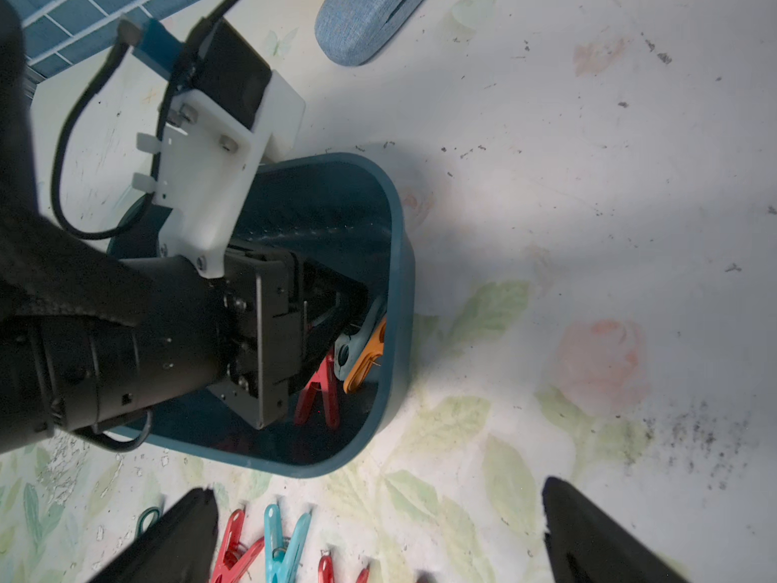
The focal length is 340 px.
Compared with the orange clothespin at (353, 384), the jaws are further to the right in the image.
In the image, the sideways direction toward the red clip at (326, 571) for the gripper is left.
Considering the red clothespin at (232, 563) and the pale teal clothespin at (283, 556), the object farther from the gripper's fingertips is the red clothespin.
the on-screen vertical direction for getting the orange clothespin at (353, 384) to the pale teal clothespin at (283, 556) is down
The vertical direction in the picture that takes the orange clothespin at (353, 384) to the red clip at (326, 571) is down.
